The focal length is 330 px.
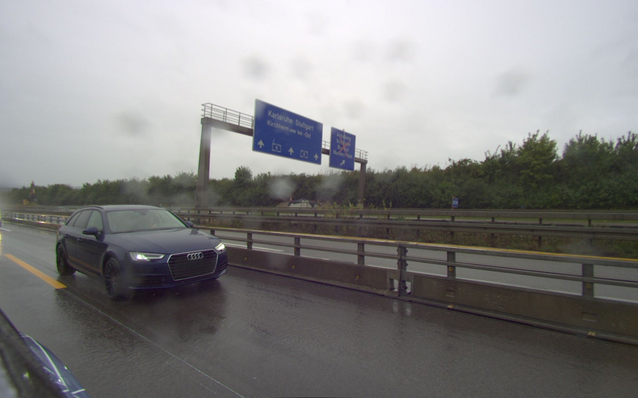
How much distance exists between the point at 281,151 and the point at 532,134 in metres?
25.1

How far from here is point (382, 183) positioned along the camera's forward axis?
42195 mm

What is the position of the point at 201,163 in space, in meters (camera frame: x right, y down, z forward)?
(-8.40, -2.47, 24.70)

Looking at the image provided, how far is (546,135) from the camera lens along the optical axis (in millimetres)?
32472

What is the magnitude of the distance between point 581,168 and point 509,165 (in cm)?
604

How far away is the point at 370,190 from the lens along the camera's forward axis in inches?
1698

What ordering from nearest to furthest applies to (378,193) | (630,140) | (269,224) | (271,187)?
(269,224) → (630,140) → (378,193) → (271,187)

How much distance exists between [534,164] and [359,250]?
29.6 m

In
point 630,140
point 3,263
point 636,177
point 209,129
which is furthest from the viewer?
point 630,140

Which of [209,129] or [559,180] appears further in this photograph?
[559,180]

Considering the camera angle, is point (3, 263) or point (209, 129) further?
point (209, 129)

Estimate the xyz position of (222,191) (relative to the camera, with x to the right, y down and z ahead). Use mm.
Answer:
(-17839, -1226, 64338)

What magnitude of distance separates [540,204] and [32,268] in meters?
36.1

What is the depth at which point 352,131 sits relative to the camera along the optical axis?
3756 cm

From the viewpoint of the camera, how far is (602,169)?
1139 inches

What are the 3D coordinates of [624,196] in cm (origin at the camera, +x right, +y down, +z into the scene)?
(2545, -15, 2716)

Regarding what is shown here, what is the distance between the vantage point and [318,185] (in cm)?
4965

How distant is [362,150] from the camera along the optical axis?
3825 centimetres

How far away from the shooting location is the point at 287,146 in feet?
101

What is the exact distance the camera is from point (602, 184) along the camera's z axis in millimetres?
28129

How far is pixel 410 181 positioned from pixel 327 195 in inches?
545

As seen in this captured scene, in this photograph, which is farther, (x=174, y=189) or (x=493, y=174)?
(x=174, y=189)

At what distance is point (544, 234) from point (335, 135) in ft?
91.5
